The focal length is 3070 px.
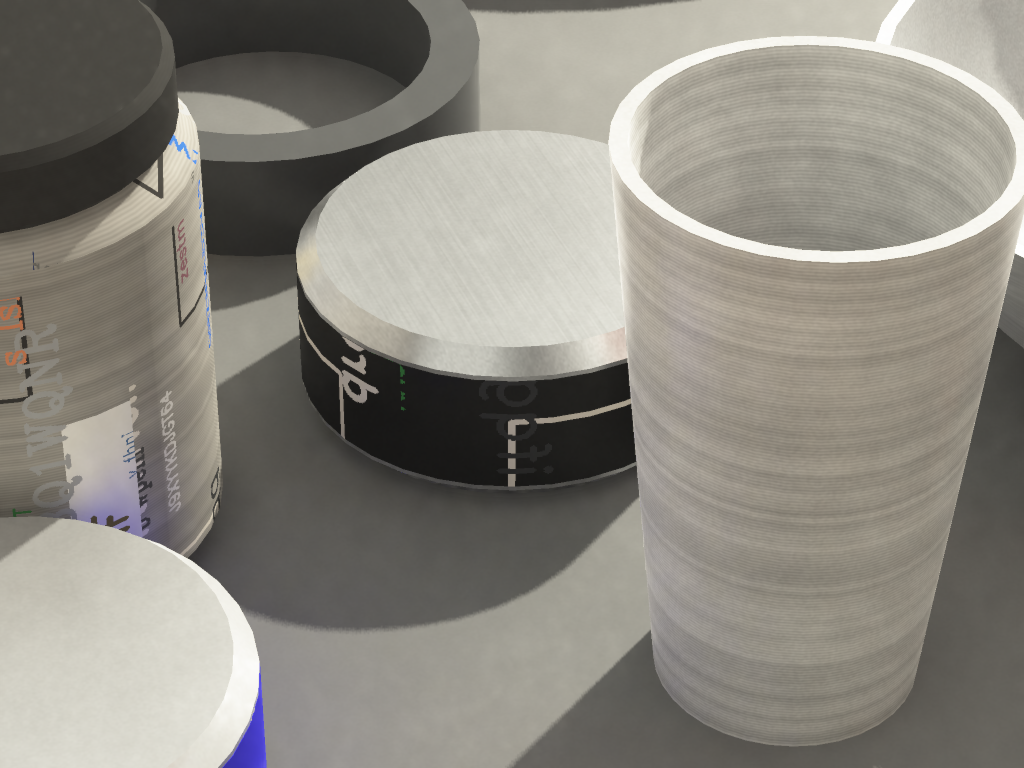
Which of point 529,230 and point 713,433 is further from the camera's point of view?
point 529,230

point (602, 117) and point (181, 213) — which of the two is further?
point (602, 117)

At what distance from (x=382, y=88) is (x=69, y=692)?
0.253m

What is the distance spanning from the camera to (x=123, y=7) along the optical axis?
54.1 cm

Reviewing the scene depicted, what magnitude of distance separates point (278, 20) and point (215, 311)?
0.354 feet

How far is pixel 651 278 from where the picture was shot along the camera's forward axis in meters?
0.486

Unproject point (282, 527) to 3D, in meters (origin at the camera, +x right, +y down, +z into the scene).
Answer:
(-0.044, 0.027, 0.587)

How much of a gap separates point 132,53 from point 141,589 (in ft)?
0.302

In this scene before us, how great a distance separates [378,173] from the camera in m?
0.623

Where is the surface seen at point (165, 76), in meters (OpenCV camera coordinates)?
(-0.059, -0.053, 0.525)

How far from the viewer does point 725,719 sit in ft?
1.766

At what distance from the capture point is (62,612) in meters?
0.513

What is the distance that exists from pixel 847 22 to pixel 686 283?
278 mm

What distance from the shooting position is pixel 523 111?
70.9cm

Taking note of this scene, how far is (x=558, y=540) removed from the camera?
584 mm

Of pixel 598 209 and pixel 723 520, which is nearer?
pixel 723 520

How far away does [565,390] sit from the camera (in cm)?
57.7
